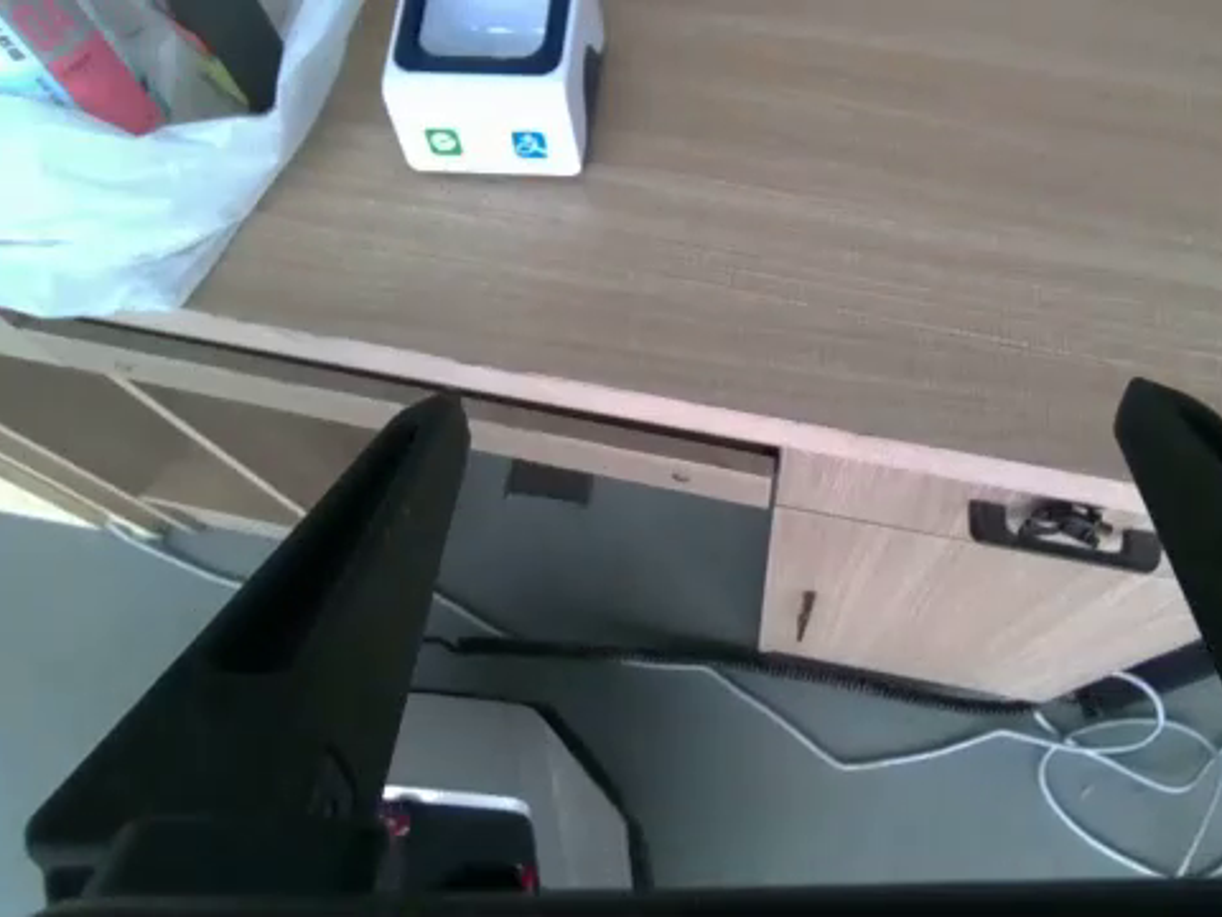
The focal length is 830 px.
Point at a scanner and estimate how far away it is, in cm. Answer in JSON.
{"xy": [495, 82], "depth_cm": 41.6}
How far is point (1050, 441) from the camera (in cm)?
40.2
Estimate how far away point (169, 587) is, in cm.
113.4
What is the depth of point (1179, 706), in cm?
106.3
